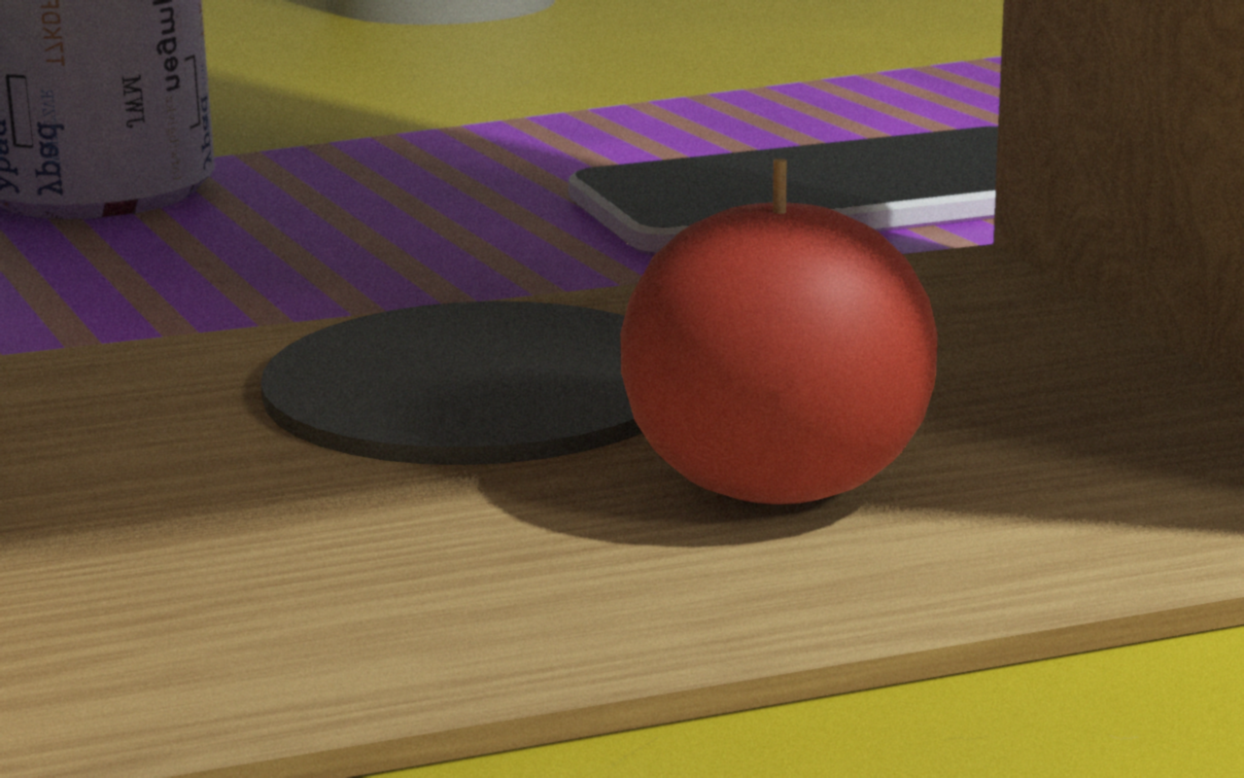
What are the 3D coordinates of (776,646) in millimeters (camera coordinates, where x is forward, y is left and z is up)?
(391, -26, -44)

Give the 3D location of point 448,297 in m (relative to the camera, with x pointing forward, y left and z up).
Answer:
(0.595, 0.045, 0.024)

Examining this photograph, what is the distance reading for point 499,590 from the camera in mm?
413

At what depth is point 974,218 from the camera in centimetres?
65.4

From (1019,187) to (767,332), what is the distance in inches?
7.86

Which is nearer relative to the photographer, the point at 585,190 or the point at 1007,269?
the point at 1007,269

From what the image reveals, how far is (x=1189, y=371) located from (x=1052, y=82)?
9.4 centimetres

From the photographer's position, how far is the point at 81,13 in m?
0.645

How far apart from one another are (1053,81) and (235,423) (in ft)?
0.733

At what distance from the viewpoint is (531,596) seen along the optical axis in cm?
41.1

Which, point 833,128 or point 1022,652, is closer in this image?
point 1022,652

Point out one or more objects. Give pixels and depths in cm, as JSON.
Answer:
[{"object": "phone", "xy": [814, 176], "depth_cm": 67.2}]

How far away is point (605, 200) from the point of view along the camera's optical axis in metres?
0.651

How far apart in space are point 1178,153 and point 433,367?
0.176 metres

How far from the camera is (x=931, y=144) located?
2.315 ft

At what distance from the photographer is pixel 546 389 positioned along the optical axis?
0.501m

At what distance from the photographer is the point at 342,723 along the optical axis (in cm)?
36.7

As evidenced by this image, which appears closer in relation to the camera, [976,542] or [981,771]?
[981,771]
